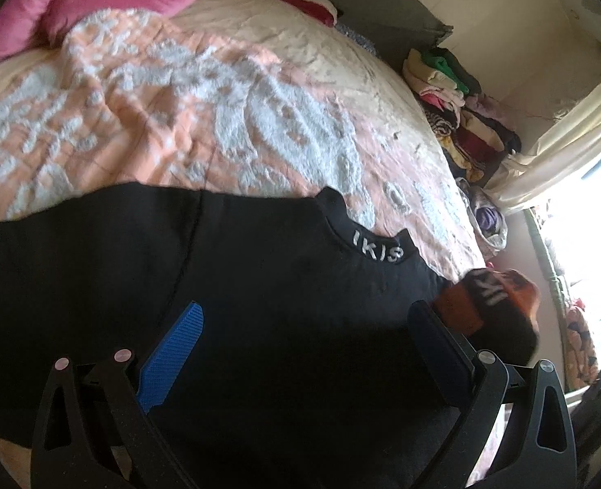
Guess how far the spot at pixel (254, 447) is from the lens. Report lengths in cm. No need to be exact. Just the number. 11
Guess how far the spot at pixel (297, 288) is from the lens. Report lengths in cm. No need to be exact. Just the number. 18
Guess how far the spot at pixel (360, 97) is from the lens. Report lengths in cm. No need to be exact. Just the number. 56
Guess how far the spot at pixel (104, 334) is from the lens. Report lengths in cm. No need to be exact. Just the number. 9
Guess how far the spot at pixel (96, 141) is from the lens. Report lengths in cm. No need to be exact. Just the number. 14
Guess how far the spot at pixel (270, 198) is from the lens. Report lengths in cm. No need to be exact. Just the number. 20
